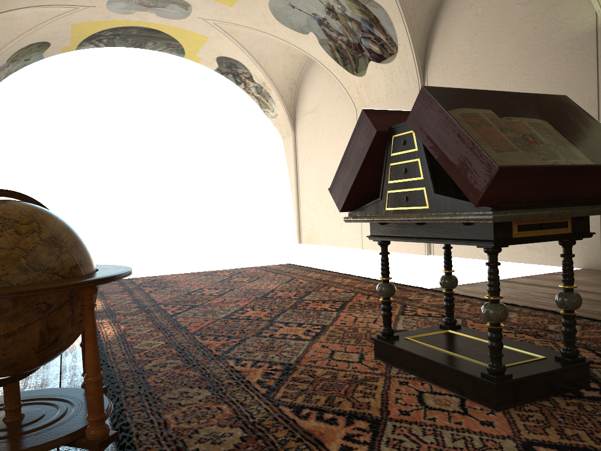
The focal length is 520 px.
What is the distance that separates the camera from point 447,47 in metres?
12.0

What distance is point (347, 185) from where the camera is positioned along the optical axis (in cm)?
405

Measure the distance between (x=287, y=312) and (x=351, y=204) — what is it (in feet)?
8.38

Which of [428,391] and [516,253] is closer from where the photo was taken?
[428,391]

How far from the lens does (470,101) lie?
10.3 ft

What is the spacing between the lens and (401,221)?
3.54 meters

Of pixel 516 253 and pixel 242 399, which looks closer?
pixel 242 399

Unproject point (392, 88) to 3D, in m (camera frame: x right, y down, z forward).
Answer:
(2.43, -3.89, 13.79)

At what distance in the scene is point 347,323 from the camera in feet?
18.3

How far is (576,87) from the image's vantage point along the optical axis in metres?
9.07

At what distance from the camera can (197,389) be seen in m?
3.69

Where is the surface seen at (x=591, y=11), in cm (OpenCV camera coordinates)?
(488, -376, 873)

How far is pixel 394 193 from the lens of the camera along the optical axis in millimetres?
3640

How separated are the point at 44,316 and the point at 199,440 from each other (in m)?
1.07

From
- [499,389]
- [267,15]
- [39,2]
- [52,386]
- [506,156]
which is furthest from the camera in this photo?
[267,15]

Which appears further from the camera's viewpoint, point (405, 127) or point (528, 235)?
point (405, 127)

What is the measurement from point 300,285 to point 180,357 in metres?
4.23

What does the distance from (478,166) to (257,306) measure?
4533mm

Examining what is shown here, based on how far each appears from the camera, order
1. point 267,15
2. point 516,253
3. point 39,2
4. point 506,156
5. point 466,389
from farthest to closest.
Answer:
point 267,15 → point 39,2 → point 516,253 → point 466,389 → point 506,156

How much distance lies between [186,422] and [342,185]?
2080 millimetres

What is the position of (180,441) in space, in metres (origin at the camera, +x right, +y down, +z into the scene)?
(-0.66, 1.13, 2.85)

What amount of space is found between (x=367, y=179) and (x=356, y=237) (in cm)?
1235

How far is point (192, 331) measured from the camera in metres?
5.56
